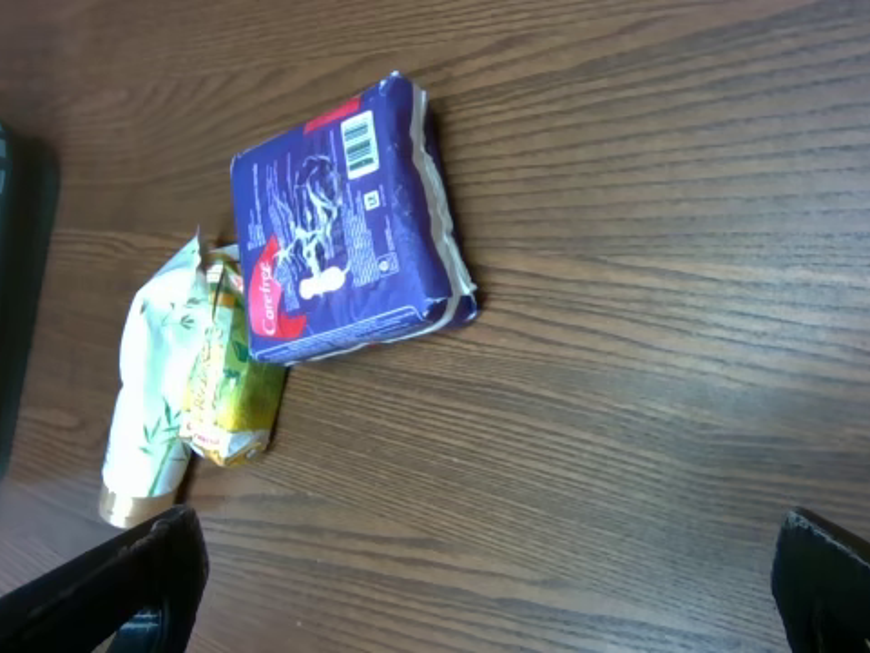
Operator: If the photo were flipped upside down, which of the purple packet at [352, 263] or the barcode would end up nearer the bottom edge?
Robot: the barcode
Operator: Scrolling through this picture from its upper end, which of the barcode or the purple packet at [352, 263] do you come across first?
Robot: the barcode
